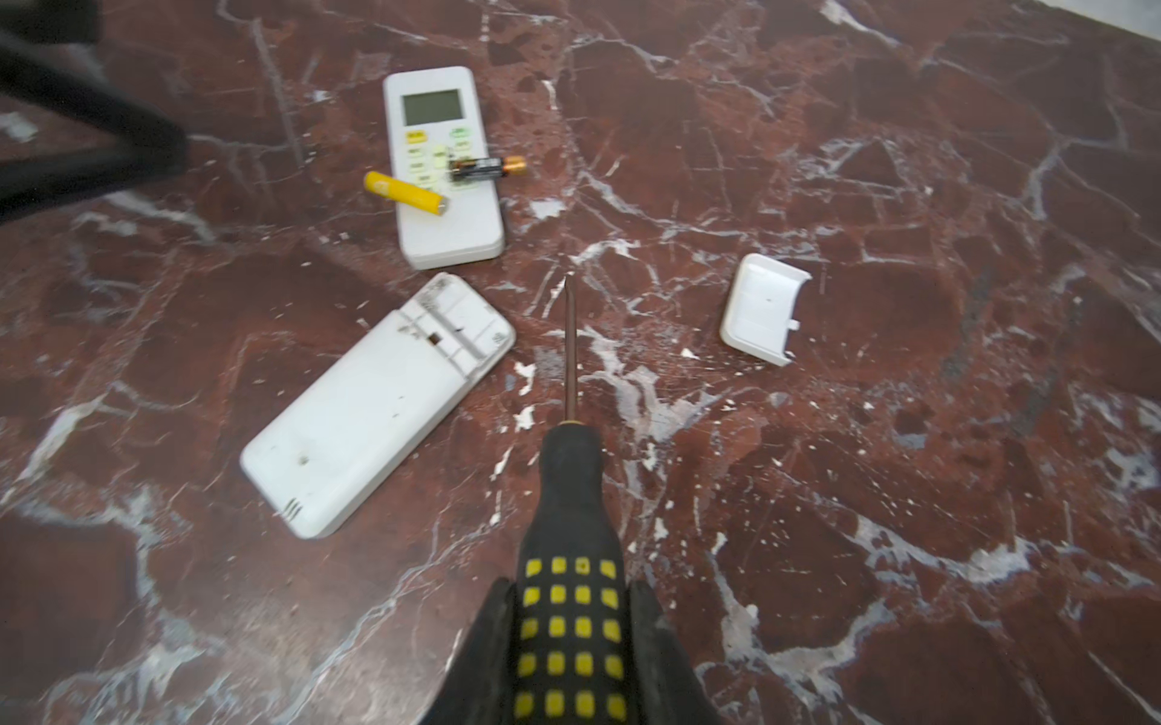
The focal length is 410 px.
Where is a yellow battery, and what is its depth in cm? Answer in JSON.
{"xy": [381, 185], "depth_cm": 22.2}
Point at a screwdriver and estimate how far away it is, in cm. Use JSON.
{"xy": [570, 658], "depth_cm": 6.7}
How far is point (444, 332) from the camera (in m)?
0.207
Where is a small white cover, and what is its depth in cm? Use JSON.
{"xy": [759, 308], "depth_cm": 22.9}
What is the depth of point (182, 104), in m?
0.269
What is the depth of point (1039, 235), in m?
0.262
